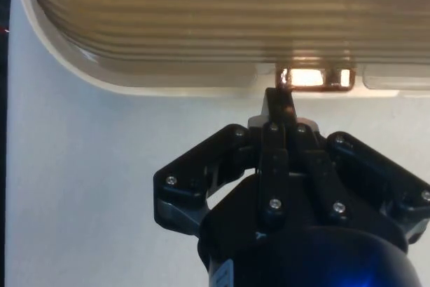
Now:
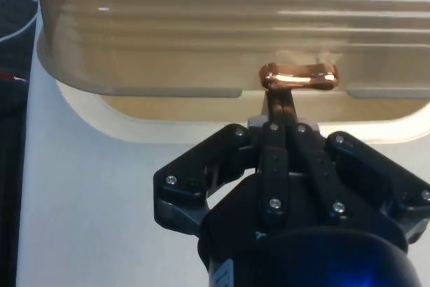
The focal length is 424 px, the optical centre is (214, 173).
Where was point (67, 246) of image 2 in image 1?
[58, 217]
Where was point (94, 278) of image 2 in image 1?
[89, 250]
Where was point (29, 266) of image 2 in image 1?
[18, 237]
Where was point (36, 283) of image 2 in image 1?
[26, 256]
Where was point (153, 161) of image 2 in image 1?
[151, 123]
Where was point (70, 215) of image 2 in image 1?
[60, 182]
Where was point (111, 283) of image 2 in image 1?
[108, 257]
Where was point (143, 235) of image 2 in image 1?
[142, 205]
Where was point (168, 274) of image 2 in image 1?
[170, 247]
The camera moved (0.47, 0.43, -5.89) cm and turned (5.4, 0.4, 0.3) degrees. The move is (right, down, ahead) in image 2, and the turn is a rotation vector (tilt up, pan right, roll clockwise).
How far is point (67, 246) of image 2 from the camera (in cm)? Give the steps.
Same point in image 1: (58, 217)
Lens distortion: small
Corrected for the turn = (58, 217) rotated by (-5.4, -0.4, -0.3) degrees = (53, 259)
Parallax in x = 53 − 67 = -14 px
Pixels from centre = 53 − 214 = -161 px
Depth = (focal length × move right − pixels from centre × move ahead) / parallax = (424 × 0.47 − (-161) × (-5.89)) / (-14) = (199.28 − 948.29) / (-14) = -749.01 / (-14) = 53.5 cm
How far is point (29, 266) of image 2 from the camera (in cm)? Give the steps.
Same point in image 1: (18, 237)
Lens distortion: small
Corrected for the turn = (18, 237) rotated by (-5.4, -0.4, -0.3) degrees = (11, 280)
Parallax in x = 11 − 29 = -18 px
Pixels from centre = 11 − 214 = -203 px
Depth = (focal length × move right − pixels from centre × move ahead) / parallax = (424 × 0.47 − (-203) × (-5.89)) / (-18) = (199.28 − 1195.67) / (-18) = -996.39 / (-18) = 55.4 cm
